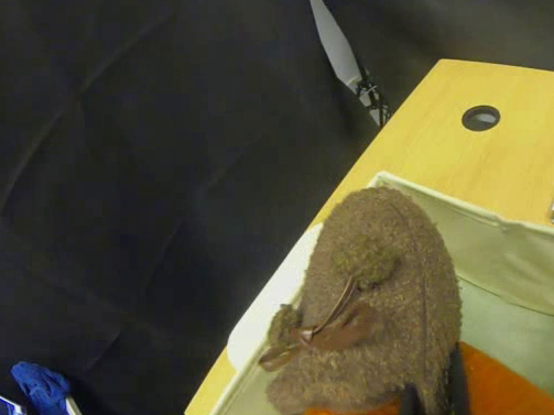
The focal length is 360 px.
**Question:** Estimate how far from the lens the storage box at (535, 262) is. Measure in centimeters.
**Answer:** ~18.6 centimeters

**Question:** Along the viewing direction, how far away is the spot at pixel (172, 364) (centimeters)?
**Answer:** ~87.8 centimeters

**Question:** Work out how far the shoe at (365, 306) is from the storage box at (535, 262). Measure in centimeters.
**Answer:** ~14.6 centimeters

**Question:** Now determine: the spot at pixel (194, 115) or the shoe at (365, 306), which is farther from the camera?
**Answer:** the spot at pixel (194, 115)

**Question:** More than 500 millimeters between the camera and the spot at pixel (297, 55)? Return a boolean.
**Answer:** true

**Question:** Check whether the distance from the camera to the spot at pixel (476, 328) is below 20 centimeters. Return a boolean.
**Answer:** false

